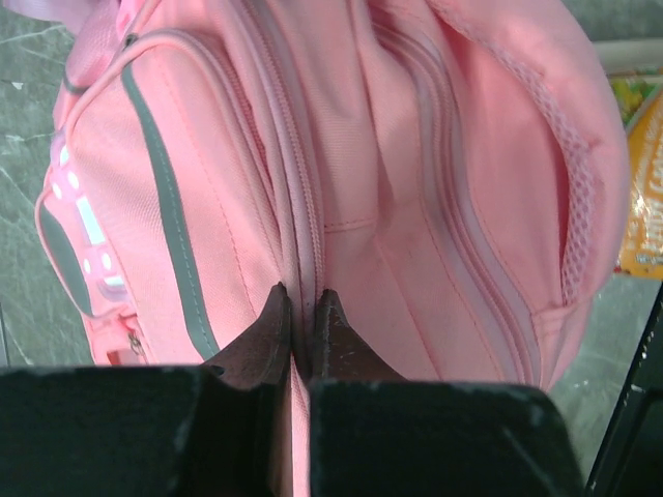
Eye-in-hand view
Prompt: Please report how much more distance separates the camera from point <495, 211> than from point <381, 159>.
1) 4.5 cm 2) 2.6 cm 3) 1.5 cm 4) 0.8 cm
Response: 2)

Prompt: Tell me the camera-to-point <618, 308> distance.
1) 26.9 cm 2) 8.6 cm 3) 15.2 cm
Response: 1)

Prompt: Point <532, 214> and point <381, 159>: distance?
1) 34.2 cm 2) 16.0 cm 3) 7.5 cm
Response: 3)

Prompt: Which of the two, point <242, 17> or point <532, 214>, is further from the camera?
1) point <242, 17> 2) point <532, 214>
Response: 2)

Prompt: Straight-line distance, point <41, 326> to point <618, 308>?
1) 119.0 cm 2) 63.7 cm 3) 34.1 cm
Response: 2)

